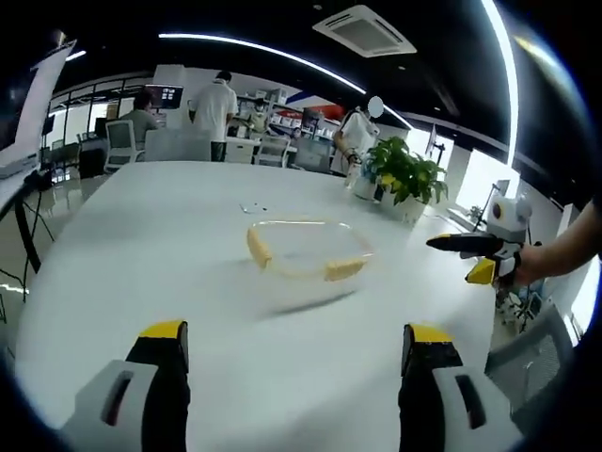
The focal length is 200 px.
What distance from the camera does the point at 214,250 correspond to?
1.008ft

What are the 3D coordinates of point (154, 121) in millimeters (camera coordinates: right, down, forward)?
(-1621, -1260, 1534)

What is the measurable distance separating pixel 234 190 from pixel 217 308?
446 millimetres

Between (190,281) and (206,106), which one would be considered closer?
(190,281)

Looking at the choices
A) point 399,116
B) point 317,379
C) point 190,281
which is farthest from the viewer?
point 399,116

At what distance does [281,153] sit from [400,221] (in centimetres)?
296.7

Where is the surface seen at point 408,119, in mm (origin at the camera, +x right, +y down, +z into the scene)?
(3415, -3534, 4753)

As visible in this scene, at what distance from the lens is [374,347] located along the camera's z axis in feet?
0.689

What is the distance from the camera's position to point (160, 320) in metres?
0.167

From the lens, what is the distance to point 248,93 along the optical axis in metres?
4.539

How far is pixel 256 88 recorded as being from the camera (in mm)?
4504

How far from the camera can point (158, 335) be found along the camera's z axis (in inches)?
2.72

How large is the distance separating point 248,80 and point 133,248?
19.681 feet

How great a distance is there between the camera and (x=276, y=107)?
502.1 centimetres

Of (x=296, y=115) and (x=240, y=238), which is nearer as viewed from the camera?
(x=240, y=238)

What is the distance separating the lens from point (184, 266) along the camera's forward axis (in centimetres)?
25.5

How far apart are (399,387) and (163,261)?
0.359 m
